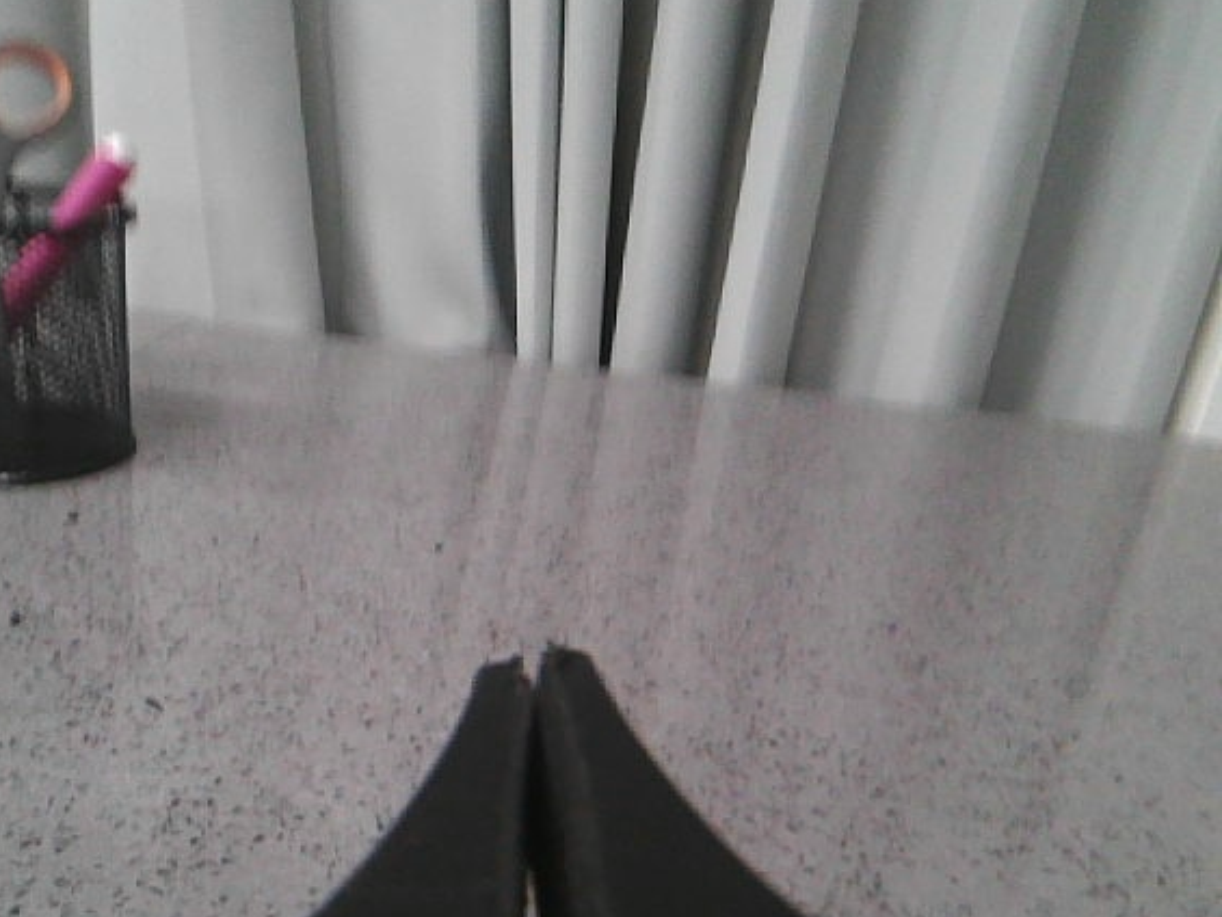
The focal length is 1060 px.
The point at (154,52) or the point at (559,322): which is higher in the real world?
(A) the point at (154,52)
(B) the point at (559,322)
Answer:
(A)
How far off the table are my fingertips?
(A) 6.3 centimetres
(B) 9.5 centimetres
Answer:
(B)
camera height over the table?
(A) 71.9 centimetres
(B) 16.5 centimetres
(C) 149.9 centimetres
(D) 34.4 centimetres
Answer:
(B)
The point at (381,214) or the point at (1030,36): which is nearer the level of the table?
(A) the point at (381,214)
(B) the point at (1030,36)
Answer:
(A)
